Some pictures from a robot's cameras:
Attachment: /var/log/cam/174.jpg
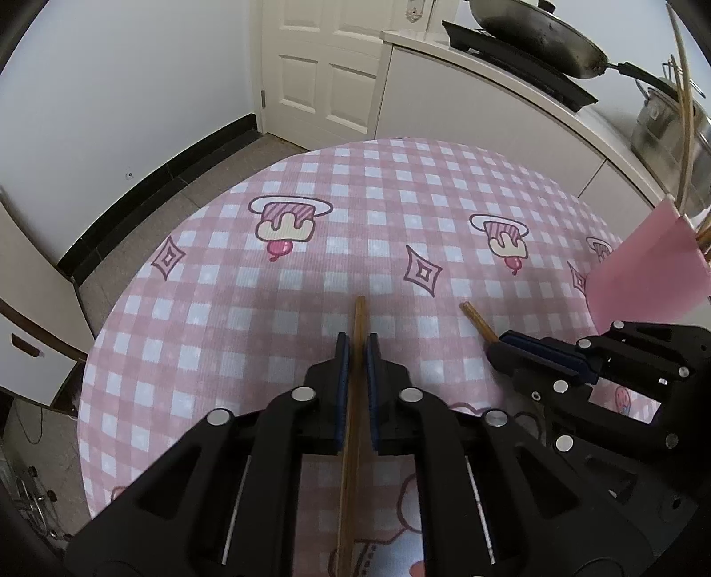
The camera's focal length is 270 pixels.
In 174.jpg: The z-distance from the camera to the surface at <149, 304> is 12 centimeters.
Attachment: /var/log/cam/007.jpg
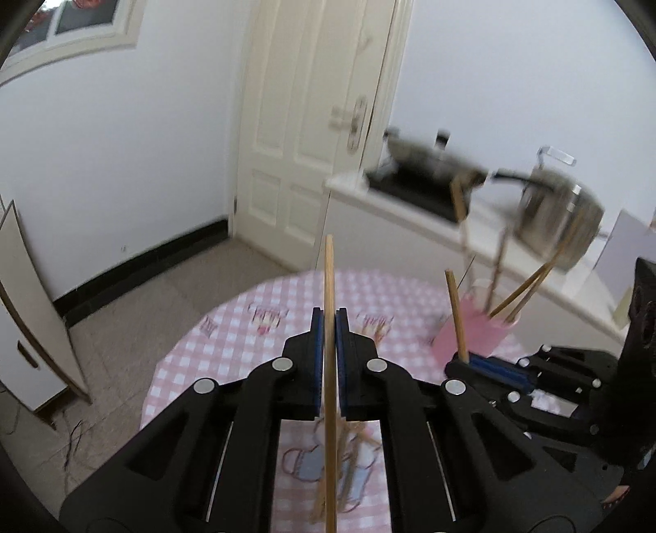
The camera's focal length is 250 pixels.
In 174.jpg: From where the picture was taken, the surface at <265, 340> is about 12 centimeters away.
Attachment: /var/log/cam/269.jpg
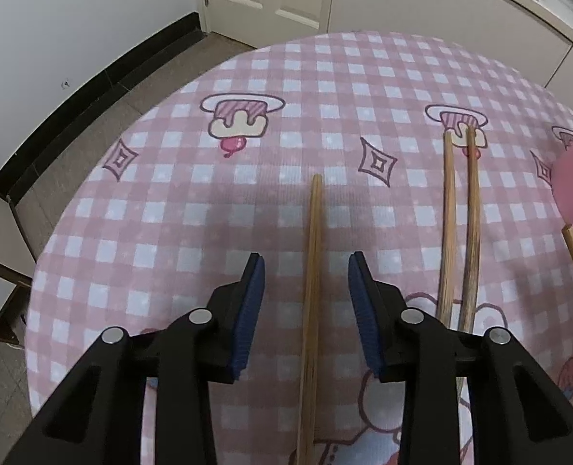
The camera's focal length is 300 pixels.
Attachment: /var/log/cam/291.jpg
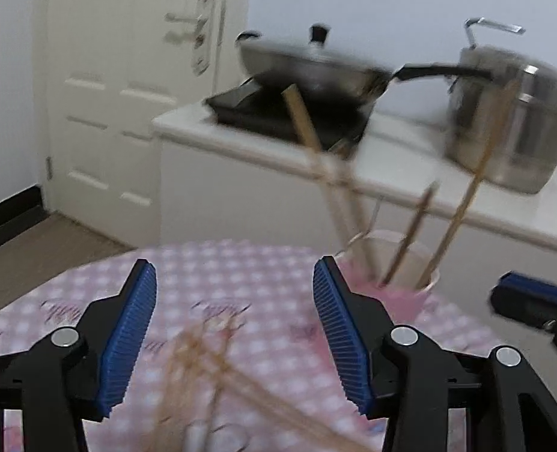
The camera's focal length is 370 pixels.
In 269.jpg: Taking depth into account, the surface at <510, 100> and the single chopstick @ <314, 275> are 23 centimeters apart.
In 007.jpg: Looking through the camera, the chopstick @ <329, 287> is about 14 centimeters away.
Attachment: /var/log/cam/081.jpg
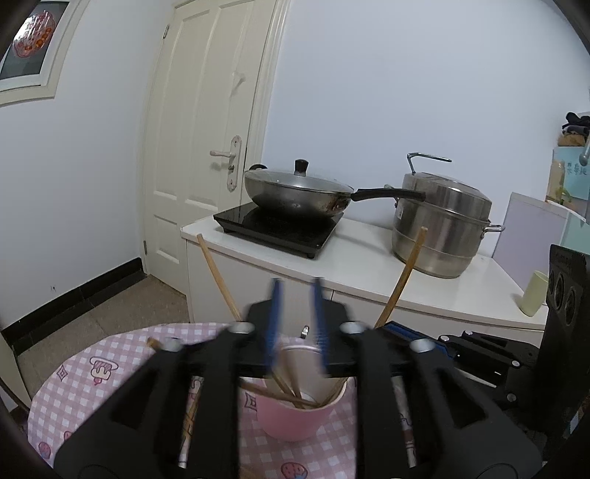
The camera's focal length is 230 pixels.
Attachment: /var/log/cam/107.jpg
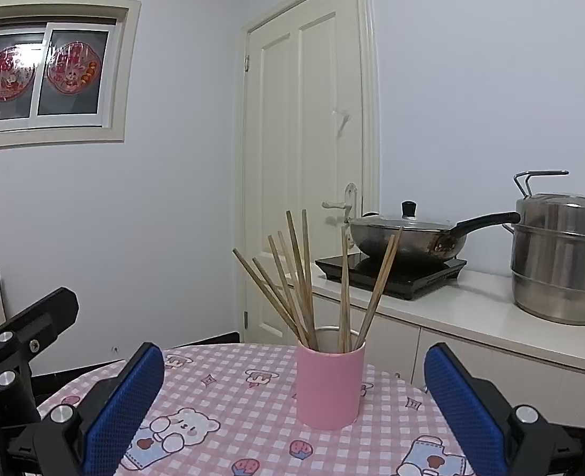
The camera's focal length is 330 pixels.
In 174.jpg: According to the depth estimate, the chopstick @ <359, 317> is 13 centimeters from the camera.
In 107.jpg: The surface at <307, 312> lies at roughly 36 centimeters from the camera.
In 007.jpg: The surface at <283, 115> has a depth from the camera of 115 centimeters.
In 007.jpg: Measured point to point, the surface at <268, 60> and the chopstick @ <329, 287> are 143 centimeters apart.
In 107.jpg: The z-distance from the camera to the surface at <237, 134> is 184 centimeters.
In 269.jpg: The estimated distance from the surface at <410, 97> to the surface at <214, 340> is 19 centimeters.
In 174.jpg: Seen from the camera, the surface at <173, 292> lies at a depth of 13 centimeters.
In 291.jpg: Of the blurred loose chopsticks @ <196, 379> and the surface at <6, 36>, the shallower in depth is the blurred loose chopsticks @ <196, 379>.
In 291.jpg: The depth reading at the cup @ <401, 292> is 25 centimeters.
